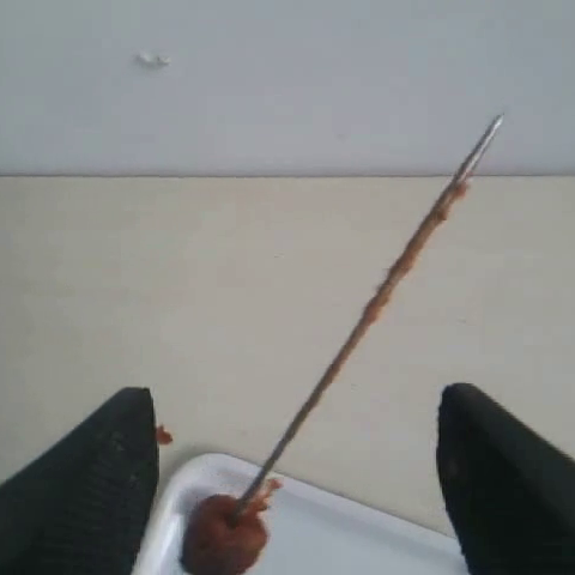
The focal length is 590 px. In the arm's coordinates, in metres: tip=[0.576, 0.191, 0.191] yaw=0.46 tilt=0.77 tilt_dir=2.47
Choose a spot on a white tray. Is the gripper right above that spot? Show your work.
White tray: pixel (324, 533)
Where the gripper would land: (441, 454)
Offset right in the image ≈ -0.064 m
Offset up in the image ≈ -0.042 m
Image right, in the arm's axes = (cos(yaw), sin(yaw)) = (cos(0.46), sin(0.46)) = (0.896, 0.444)
Image up, in the arm's axes = (-sin(yaw), cos(yaw)) = (-0.444, 0.896)
Move = offset right × image right + offset up × image up = -0.064 × (0.896, 0.444) + (-0.042) × (-0.444, 0.896) = (-0.039, -0.066) m
Target = tip + move = (0.576, 0.191) + (-0.039, -0.066) = (0.537, 0.125) m
Distance to move = √((-0.039)² + (-0.066)²) = 0.077 m
Lined up (within 0.02 m)? 0.077 ≥ 0.02, so no
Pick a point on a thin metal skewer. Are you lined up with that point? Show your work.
Thin metal skewer: pixel (454, 188)
Where the gripper would land: (441, 454)
Offset right in the image ≈ 0.017 m
Offset up in the image ≈ 0.158 m
Image right, in the arm's axes = (cos(yaw), sin(yaw)) = (cos(0.46), sin(0.46)) = (0.896, 0.444)
Image up, in the arm's axes = (-sin(yaw), cos(yaw)) = (-0.444, 0.896)
Move = offset right × image right + offset up × image up = 0.017 × (0.896, 0.444) + 0.158 × (-0.444, 0.896) = (-0.055, 0.149) m
Target = tip + move = (0.576, 0.191) + (-0.055, 0.149) = (0.521, 0.340) m
Distance to move = √((-0.055)² + 0.149²) = 0.159 m
Lined up (within 0.02 m)? 0.159 ≥ 0.02, so no
